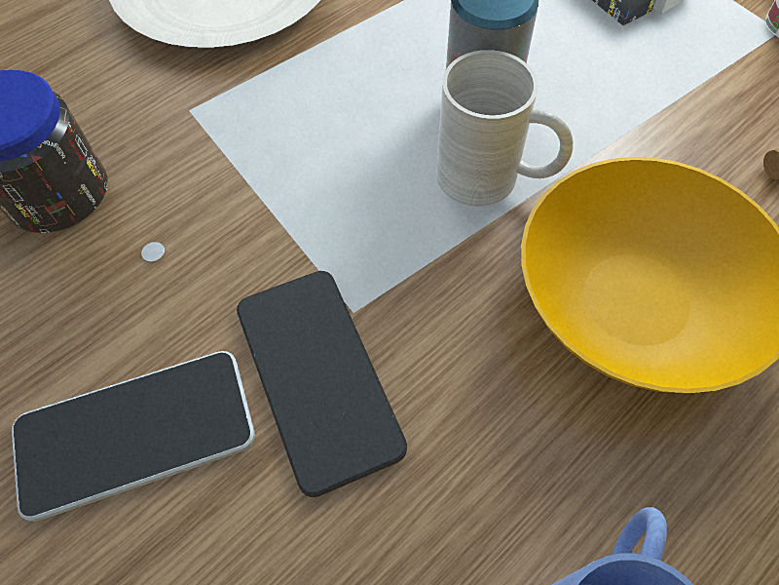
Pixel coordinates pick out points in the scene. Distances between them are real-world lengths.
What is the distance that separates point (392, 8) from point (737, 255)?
0.407 m

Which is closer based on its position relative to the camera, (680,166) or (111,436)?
(111,436)

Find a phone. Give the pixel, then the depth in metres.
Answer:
(320, 384), 0.475 metres

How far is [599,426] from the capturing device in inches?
18.32

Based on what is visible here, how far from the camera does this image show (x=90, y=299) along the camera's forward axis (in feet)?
1.710

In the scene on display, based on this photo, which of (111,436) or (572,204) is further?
(572,204)

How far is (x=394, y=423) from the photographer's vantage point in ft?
1.509

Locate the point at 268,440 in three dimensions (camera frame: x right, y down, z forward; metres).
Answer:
(-0.084, 0.102, 0.465)

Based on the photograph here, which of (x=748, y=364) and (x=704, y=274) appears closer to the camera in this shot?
(x=748, y=364)

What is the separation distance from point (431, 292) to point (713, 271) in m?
0.214

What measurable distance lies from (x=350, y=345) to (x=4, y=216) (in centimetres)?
31.9

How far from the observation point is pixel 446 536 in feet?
1.417

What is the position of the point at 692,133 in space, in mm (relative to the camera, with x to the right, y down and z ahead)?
(269, -141, 593)

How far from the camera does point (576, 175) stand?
506mm

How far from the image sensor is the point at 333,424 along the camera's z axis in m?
0.460

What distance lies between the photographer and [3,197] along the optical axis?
0.505 meters

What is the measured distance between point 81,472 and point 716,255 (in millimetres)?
482

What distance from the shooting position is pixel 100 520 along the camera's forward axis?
0.440 m
